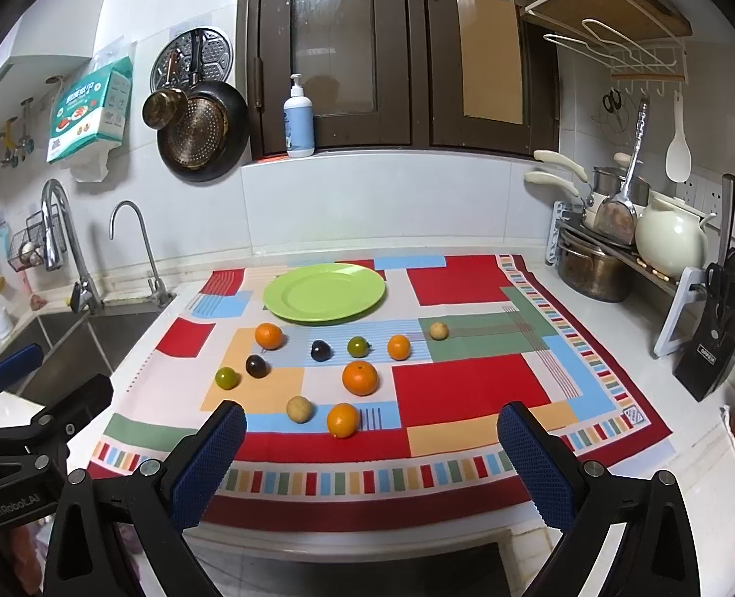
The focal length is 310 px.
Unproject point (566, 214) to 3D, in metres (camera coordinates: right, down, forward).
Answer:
(0.468, -0.205, 0.595)

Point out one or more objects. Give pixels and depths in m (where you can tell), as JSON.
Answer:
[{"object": "white teapot", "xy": [668, 243]}, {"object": "colourful patchwork cloth", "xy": [466, 387], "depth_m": 0.344}, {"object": "bare green plate", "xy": [324, 292], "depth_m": 0.560}, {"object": "knife block", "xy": [715, 347]}]

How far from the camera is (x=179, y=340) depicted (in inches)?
17.13

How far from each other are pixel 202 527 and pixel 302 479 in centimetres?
11.2

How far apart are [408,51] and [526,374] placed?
0.68m

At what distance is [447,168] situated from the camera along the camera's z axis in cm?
58.9

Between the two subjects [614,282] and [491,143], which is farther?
[491,143]

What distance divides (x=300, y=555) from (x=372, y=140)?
0.71 metres

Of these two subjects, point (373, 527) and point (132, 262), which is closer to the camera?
point (373, 527)

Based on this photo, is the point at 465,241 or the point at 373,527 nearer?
the point at 373,527

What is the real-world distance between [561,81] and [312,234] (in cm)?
74.6

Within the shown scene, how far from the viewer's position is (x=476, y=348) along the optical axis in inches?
16.02

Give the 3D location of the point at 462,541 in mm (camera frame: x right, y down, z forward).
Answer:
(77, 196, 181)

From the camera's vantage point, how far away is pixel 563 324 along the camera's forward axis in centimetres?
44.8

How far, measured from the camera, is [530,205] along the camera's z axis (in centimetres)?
62.9

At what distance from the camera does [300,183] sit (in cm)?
59.2

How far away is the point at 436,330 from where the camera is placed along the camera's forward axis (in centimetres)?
42.2

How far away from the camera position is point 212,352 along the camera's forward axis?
1.364 ft
